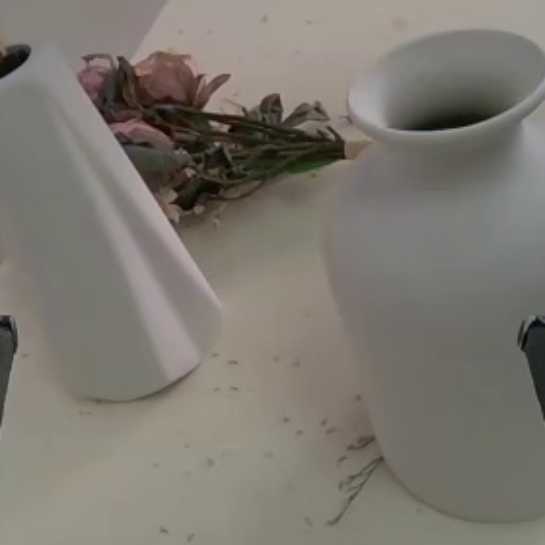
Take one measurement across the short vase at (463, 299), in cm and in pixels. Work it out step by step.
True size: about 12.9 cm
Opposite edges: (434, 507), (502, 31)
Apparent size = sqrt((502 - 434)^2 + (507 - 31)^2) = 481 px
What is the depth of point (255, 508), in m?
0.244
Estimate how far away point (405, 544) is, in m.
0.220
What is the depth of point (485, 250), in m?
0.170
